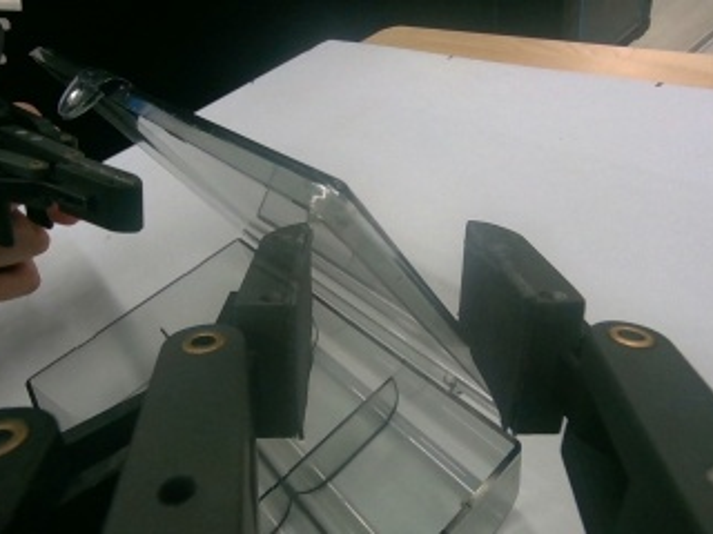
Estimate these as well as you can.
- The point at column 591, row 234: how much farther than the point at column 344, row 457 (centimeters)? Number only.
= 6
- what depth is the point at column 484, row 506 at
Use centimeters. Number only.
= 15
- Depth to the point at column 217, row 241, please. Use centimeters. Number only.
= 34
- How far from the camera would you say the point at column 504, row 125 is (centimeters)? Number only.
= 37
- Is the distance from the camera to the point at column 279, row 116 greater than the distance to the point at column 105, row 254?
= Yes.
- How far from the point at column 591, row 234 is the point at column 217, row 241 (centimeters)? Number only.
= 24
